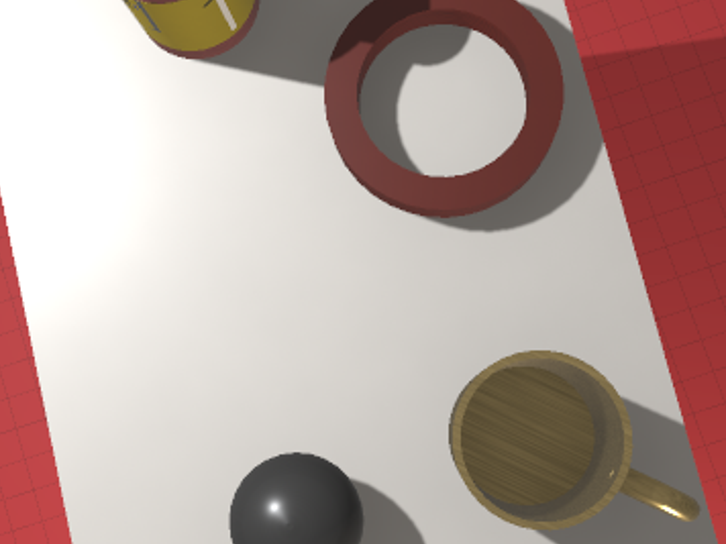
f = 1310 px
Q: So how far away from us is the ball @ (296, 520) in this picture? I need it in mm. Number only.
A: 530
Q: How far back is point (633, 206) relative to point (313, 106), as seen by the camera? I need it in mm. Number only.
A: 521
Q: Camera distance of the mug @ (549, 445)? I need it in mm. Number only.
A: 580
